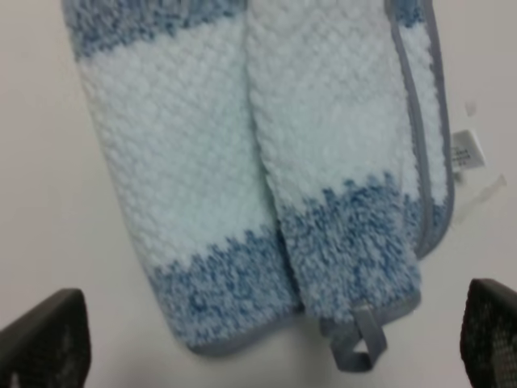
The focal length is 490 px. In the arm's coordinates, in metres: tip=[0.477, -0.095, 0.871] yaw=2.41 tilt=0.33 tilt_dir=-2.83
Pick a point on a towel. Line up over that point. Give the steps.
Towel: pixel (162, 65)
Going straight down, the gripper lands at: (223, 241)
Error right in the picture ≈ -0.024 m
Error up in the picture ≈ 0.072 m
Picture right, in the arm's axes = (cos(yaw), sin(yaw)) = (cos(2.41), sin(2.41)) = (-0.744, 0.668)
Picture up, in the arm's axes = (-sin(yaw), cos(yaw)) = (-0.668, -0.744)
Move = error right × picture right + error up × picture up = -0.024 × (-0.744, 0.668) + 0.072 × (-0.668, -0.744) = (-0.030, -0.070) m
Goal = tip + move = (0.477, -0.095) + (-0.030, -0.070) = (0.447, -0.165) m
Distance to move = √((-0.030)² + (-0.070)²) = 0.076 m
Already lined up (within 0.02 m)? 0.076 ≥ 0.02, so no
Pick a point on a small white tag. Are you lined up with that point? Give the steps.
Small white tag: pixel (467, 155)
Going straight down, the gripper lands at: (223, 241)
Error right in the picture ≈ 0.129 m
Error up in the picture ≈ 0.036 m
Picture right, in the arm's axes = (cos(yaw), sin(yaw)) = (cos(2.41), sin(2.41)) = (-0.744, 0.668)
Picture up, in the arm's axes = (-sin(yaw), cos(yaw)) = (-0.668, -0.744)
Move = error right × picture right + error up × picture up = 0.129 × (-0.744, 0.668) + 0.036 × (-0.668, -0.744) = (-0.120, 0.059) m
Goal = tip + move = (0.477, -0.095) + (-0.120, 0.059) = (0.357, -0.036) m
Distance to move = √((-0.120)² + 0.059²) = 0.134 m
Lined up (within 0.02 m)? 0.134 ≥ 0.02, so no
